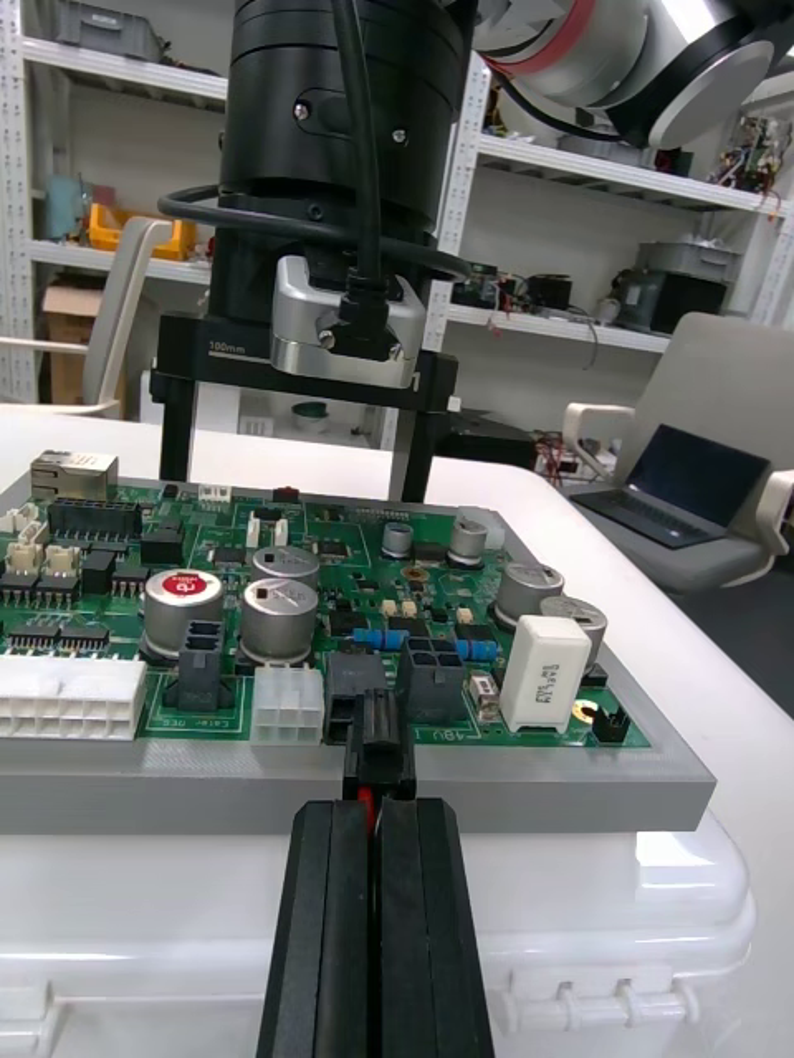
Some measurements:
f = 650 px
1. In a horizontally flipped print of this photo, which half, left or right, should you tell a friend to check for the white connector block near (x=545, y=673)?
Left.
2. Suppose a robot must pull the white connector block near (x=545, y=673), not push it, so it lines up with the image centre. Which side of the white connector block near (x=545, y=673) should the gripper hold, left or right?
Left.
